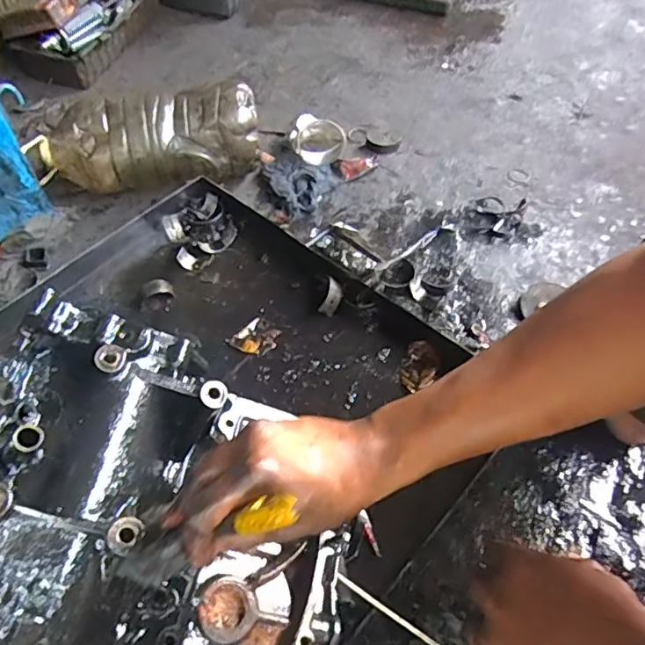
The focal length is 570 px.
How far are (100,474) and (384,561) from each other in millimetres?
421

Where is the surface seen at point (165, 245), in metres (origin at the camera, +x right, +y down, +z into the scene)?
(-0.279, -0.137, 1.009)

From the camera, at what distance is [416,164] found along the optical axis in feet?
3.79

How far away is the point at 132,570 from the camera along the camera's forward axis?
14.89 inches

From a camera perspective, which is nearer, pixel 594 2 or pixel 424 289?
pixel 424 289

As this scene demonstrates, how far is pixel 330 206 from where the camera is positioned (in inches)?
42.23

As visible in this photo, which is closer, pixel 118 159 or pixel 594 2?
pixel 118 159

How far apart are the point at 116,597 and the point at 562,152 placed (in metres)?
1.14

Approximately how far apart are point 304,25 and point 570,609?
1.53 metres

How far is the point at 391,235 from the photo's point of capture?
3.382ft

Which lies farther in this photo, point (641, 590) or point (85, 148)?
point (85, 148)

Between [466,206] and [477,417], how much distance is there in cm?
81.6

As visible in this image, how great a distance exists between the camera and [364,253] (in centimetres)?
96.7

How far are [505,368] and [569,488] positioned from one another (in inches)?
20.91

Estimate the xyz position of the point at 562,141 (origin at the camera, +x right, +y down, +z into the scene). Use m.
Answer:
(0.507, -0.381, 1.195)

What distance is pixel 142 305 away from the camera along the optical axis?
0.92 m

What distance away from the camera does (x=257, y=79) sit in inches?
52.12

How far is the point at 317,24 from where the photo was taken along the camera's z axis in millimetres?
1484

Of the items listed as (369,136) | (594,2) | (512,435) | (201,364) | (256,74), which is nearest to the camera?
(512,435)

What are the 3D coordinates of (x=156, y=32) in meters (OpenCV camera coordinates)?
(-0.419, -0.733, 1.435)

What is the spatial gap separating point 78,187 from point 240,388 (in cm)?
55.5

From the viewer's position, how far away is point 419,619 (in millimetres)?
665

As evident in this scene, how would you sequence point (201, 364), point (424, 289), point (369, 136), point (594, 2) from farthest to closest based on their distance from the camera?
point (594, 2) > point (369, 136) > point (424, 289) > point (201, 364)
